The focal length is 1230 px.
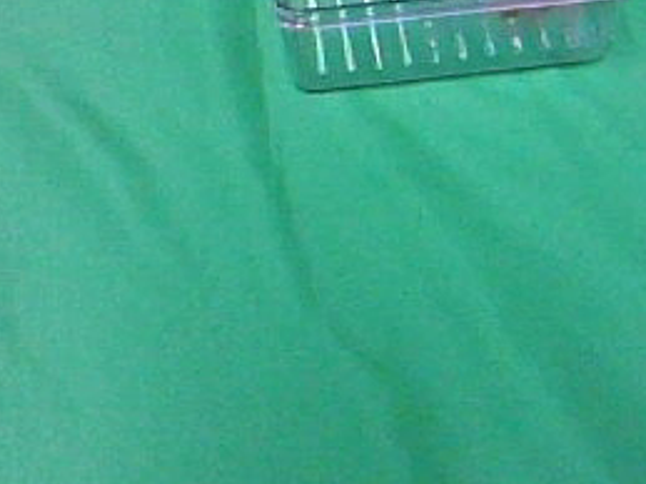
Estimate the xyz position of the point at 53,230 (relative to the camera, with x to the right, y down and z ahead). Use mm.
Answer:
(-92, -4, 432)

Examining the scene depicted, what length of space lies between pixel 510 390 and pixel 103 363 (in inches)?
5.08

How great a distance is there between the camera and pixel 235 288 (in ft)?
1.373

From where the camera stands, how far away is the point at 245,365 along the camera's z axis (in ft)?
1.325

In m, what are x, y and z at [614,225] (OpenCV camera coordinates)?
(0.101, -0.005, 0.428)

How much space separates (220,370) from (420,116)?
0.121 meters

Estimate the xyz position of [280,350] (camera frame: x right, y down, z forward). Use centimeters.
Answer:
(-1.3, 3.4, 40.6)

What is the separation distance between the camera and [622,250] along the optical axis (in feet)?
1.389

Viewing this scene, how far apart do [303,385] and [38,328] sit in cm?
8.8

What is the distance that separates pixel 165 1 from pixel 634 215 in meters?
0.201

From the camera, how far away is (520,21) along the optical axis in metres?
0.454

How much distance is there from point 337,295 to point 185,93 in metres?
0.103

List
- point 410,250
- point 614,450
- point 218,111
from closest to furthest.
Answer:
1. point 614,450
2. point 410,250
3. point 218,111

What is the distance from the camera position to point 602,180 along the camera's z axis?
438 millimetres

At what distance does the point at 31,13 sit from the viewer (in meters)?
0.485

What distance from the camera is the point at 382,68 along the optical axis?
465 millimetres

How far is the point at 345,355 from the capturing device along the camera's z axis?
15.95 inches

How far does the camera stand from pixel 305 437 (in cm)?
39.1

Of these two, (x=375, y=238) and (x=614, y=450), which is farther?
(x=375, y=238)

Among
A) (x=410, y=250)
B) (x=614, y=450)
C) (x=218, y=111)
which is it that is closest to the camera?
(x=614, y=450)

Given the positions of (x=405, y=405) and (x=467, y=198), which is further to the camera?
(x=467, y=198)

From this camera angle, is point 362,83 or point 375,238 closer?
point 375,238

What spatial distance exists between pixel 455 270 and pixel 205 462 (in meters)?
0.102
